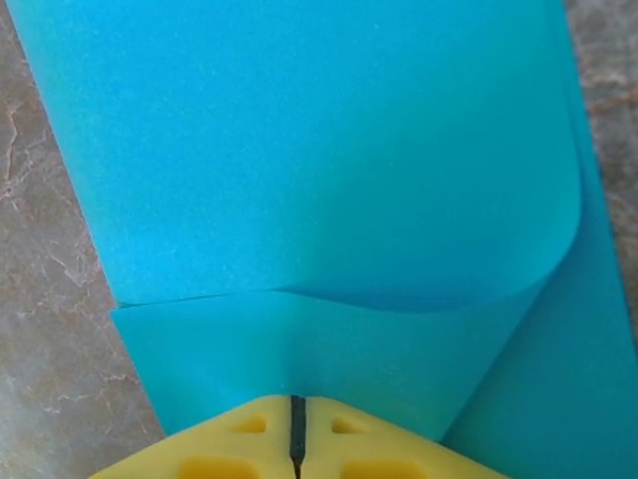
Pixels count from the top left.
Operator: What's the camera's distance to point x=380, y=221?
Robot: I'd estimate 7.4 centimeters.
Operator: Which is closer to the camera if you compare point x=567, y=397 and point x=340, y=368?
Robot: I'd say point x=567, y=397.
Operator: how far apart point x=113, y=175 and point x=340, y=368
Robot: Close to 5.5 centimeters.
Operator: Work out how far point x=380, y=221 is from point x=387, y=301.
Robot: Roughly 1.1 centimeters in a straight line.
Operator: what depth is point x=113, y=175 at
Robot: Looks like 10.5 centimeters.
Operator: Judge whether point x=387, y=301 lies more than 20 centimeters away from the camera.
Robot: No
